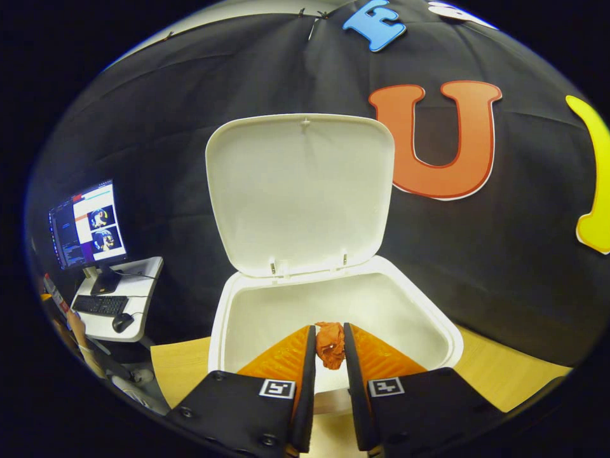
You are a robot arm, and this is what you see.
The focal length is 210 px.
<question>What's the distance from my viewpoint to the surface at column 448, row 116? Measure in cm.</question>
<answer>25.7 cm</answer>
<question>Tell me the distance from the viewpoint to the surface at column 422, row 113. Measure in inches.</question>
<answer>11.8 in</answer>
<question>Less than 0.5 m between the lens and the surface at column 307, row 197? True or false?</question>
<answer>true</answer>
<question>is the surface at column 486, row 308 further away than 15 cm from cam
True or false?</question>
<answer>true</answer>
